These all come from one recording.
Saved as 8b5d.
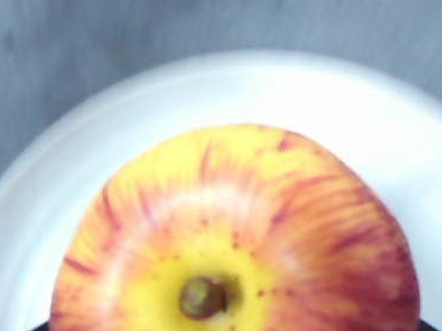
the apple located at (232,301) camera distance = 8.8 centimetres
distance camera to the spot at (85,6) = 24.4 centimetres
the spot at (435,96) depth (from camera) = 21.3 centimetres
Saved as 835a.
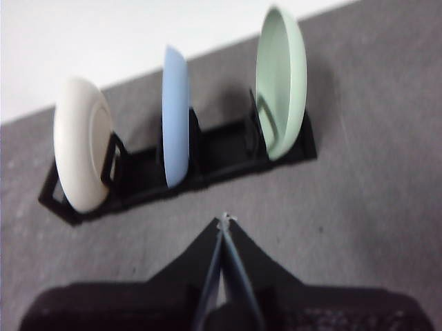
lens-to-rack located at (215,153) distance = 51.1 centimetres
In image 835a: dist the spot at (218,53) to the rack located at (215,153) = 32.0 centimetres
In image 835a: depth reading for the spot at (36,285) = 45.3 centimetres
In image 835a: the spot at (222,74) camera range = 66.2 centimetres
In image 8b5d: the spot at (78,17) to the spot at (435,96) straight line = 15.7 centimetres
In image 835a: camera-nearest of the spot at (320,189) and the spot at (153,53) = the spot at (320,189)
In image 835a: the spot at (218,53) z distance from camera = 72.4 centimetres
